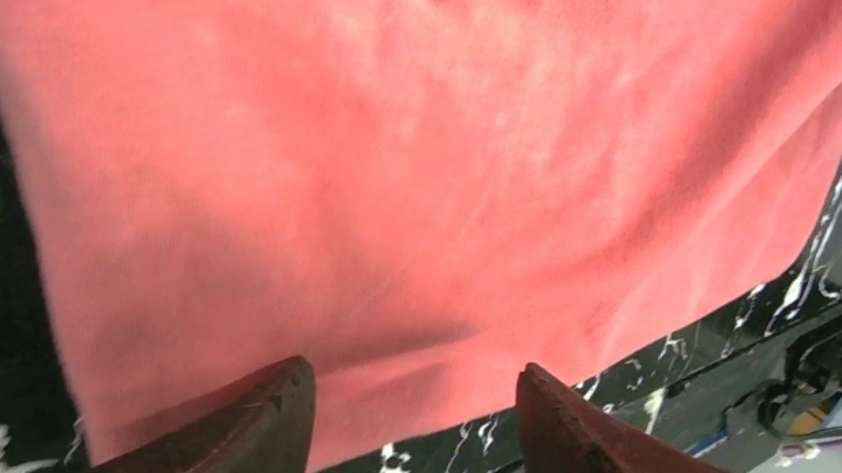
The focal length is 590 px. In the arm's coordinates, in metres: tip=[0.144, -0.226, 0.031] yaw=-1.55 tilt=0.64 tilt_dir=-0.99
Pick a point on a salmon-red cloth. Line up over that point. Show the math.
Salmon-red cloth: pixel (421, 176)
Where the gripper would land: (396, 355)
Offset right in the image ~ 0.006 m
Offset up in the image ~ 0.048 m
Image right, in the arm's axes = (cos(yaw), sin(yaw)) = (cos(-1.55), sin(-1.55)) = (0.021, -1.000)
Image up, in the arm's axes = (-sin(yaw), cos(yaw)) = (1.000, 0.021)
Move = offset right * image right + offset up * image up = 0.006 * (0.021, -1.000) + 0.048 * (1.000, 0.021) = (0.048, -0.005) m
Target = tip + move = (0.144, -0.226) + (0.048, -0.005) = (0.192, -0.231) m
Length of the move = sqrt(0.048**2 + (-0.005)**2) = 0.048 m
Lined up to begin with (within 0.02 m)? 0.048 >= 0.02, so no
